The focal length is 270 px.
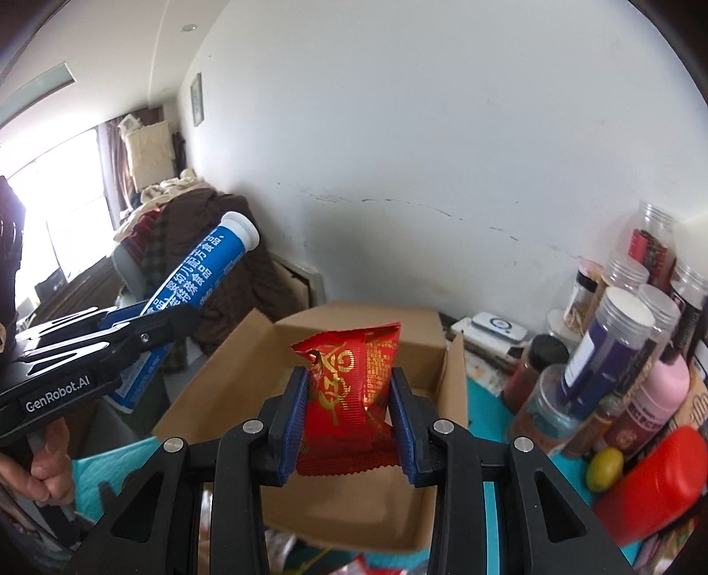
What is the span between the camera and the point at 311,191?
2.405ft

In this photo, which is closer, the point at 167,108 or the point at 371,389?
the point at 371,389

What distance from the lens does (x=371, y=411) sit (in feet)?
0.321

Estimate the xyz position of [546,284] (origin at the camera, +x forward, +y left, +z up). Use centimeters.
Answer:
(34.5, -30.9, 2.8)

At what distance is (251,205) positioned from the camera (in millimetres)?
1123

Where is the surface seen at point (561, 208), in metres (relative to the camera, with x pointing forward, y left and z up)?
(0.281, -0.299, 0.132)

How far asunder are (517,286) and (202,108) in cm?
194.8

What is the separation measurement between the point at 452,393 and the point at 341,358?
0.178 meters

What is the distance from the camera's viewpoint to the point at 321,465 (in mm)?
97

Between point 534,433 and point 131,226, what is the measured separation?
1995mm

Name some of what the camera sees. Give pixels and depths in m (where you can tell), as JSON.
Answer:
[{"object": "blue tube", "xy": [199, 270], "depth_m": 0.145}, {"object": "red snack packet", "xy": [350, 376], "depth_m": 0.105}, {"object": "box", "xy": [354, 504], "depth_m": 0.229}, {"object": "small yellow fruit", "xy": [606, 462]}, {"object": "teal table", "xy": [487, 394], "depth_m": 0.344}, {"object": "red canister", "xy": [651, 487]}]

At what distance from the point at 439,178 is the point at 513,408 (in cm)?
38.9

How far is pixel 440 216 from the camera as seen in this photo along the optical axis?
459mm

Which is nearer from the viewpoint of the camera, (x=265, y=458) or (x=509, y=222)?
(x=265, y=458)

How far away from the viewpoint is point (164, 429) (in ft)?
0.636

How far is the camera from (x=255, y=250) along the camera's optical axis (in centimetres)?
79.1

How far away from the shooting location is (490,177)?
35.3 cm

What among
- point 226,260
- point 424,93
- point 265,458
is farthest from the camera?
point 424,93
